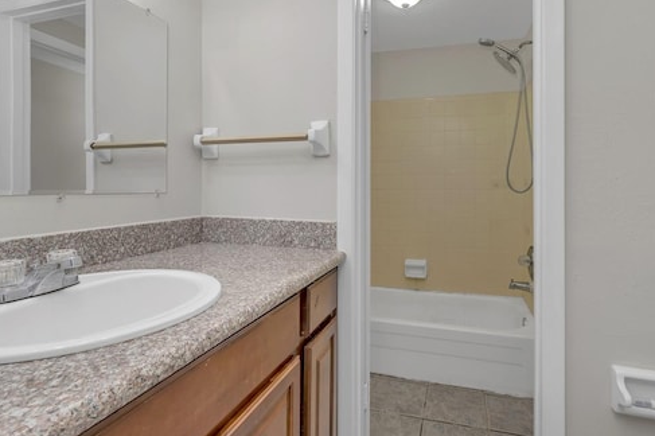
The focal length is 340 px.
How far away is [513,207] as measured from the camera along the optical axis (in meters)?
2.41

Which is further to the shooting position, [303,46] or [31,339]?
[303,46]

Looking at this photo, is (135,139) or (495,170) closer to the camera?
(135,139)

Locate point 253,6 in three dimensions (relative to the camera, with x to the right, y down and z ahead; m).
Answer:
(-0.29, -0.85, 1.32)

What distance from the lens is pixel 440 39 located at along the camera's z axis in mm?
2402

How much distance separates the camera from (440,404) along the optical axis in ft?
5.77

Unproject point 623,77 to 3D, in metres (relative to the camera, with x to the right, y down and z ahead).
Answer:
(0.88, -0.42, 0.90)

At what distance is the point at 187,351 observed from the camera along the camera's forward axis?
53 cm

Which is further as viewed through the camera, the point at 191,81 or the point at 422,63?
the point at 422,63

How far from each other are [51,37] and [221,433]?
1065 mm

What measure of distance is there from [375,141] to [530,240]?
140 cm

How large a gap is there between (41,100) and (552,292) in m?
1.54

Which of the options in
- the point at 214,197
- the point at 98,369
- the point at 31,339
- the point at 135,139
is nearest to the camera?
the point at 98,369

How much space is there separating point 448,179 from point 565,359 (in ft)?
5.81

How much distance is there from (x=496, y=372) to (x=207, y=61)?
2.08 metres

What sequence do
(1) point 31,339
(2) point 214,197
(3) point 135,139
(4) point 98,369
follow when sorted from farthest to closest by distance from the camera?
(2) point 214,197
(3) point 135,139
(1) point 31,339
(4) point 98,369

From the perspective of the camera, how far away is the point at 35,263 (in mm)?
913

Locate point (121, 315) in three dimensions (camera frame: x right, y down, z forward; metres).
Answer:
(-0.47, 0.22, 0.85)

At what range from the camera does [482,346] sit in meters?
1.80

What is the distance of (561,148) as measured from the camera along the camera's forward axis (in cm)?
96

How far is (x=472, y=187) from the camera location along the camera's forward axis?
8.28 ft

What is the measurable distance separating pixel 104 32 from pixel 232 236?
0.78 metres

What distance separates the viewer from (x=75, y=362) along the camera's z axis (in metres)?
0.49
